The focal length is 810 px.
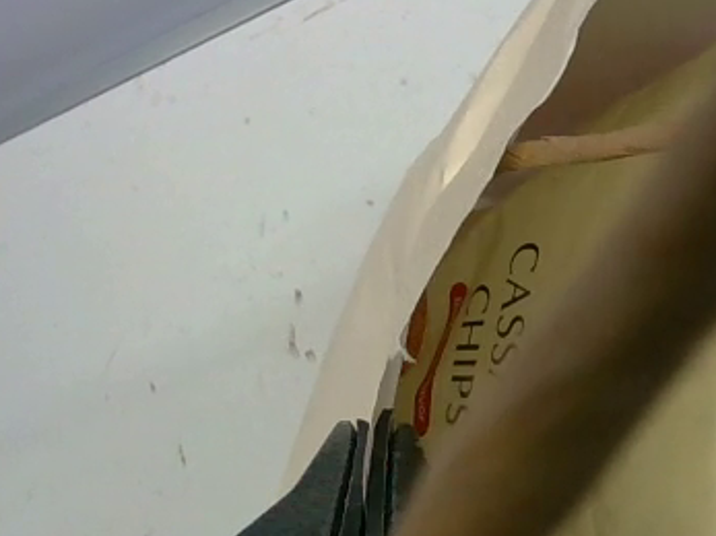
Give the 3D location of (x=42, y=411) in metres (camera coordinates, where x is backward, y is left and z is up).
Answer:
(-0.521, 0.201, -0.092)

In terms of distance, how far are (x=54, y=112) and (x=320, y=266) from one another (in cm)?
25.1

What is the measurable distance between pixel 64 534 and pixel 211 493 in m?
0.101

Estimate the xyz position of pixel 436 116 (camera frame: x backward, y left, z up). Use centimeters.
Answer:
(-49.5, -4.8, 9.1)

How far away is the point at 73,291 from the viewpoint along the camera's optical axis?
543mm

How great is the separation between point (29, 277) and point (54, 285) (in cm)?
2.2

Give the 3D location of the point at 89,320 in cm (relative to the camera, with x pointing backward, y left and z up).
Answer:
(-53.1, 17.2, -3.5)

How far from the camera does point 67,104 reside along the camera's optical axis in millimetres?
601

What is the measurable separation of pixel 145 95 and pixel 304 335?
0.218 meters

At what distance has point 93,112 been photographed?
588mm

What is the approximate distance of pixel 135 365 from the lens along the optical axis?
1.669 feet

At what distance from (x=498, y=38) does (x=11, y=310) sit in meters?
0.364

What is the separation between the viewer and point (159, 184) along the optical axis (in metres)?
0.548

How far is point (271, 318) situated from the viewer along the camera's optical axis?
1.600ft

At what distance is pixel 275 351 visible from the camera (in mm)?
480

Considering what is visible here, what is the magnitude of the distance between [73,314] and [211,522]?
173 mm

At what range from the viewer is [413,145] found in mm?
494

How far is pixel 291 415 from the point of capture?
0.462m
